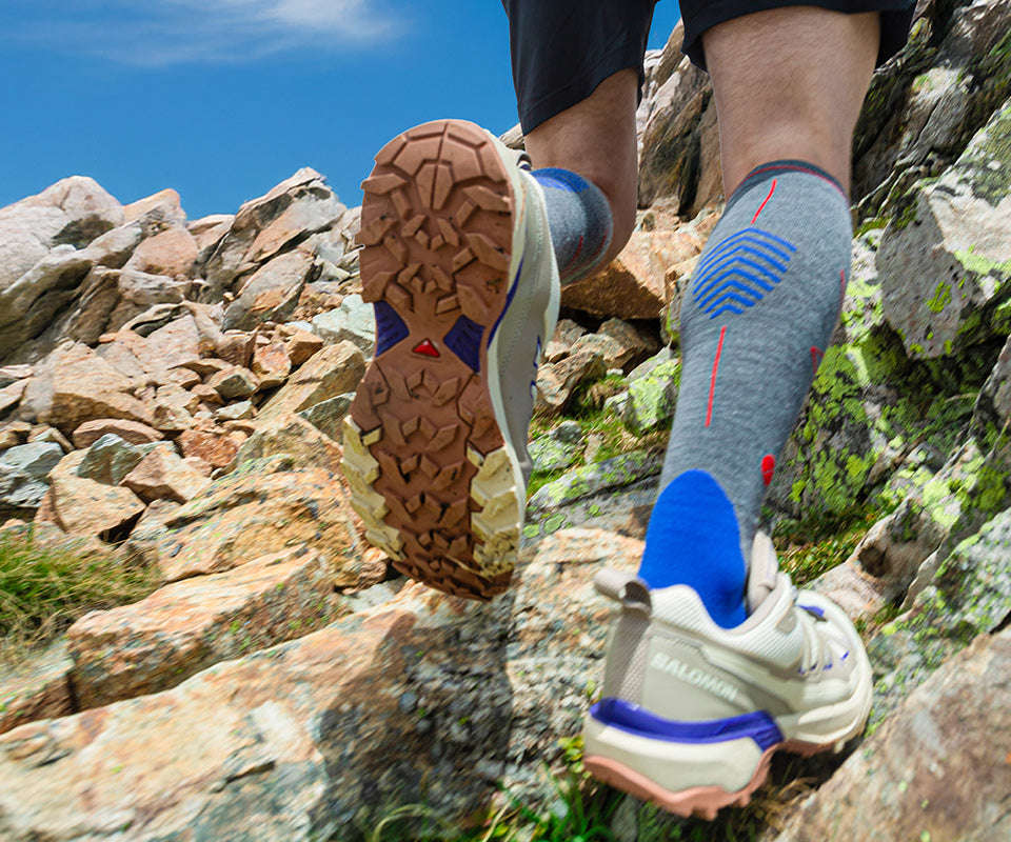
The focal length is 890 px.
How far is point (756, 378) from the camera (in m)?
0.576
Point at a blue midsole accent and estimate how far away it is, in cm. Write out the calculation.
Position in the image: (687, 730)
Opposite edges: (590, 714), (781, 735)
Size in the image = √((781 - 590)² + (735 - 714)²) = 192 px
Physical size ≈ 11.4 cm
Depth = focal length × physical size / size in the image = 890 × 11.4 / 192 = 52.8 cm
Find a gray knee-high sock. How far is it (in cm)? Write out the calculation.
Position in the image: (749, 357)
Opposite edges: (679, 581), (806, 164)
Size in the image = √((806 - 679)² + (581 - 164)²) = 436 px
Physical size ≈ 28.8 cm
Depth = focal length × physical size / size in the image = 890 × 28.8 / 436 = 58.8 cm
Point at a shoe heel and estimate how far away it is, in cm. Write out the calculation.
Position in the image: (678, 767)
Opposite edges: (583, 755), (765, 778)
Size in the image = √((765 - 583)² + (778 - 755)²) = 183 px
Physical size ≈ 10.6 cm
Depth = focal length × physical size / size in the image = 890 × 10.6 / 183 = 51.6 cm
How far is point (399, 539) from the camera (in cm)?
67.4
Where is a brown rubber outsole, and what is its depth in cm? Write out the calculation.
Position in the image: (434, 360)
Opposite edges: (434, 124), (438, 587)
Size in the image = √((438 - 434)² + (587 - 124)²) = 463 px
Physical size ≈ 32.1 cm
Depth = focal length × physical size / size in the image = 890 × 32.1 / 463 = 61.7 cm
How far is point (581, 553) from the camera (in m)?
0.821
